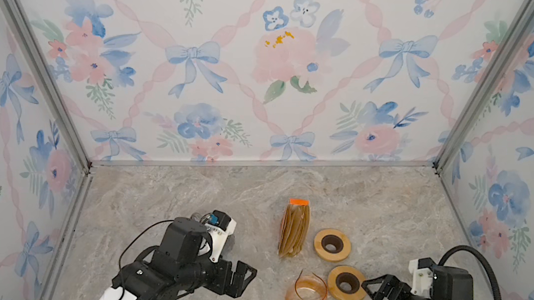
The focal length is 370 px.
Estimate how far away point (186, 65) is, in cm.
101.7
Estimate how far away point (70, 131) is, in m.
1.149
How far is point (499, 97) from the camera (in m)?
1.017
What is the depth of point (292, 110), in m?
1.132
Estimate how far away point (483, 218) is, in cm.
107.2
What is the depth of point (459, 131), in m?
1.160
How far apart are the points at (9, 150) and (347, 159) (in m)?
1.003
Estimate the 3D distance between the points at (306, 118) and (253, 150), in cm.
20.7
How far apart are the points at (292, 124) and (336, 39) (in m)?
0.293
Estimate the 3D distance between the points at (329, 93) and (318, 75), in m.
0.070
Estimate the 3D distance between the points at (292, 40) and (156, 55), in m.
0.364
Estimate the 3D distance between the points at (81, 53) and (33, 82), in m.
0.153
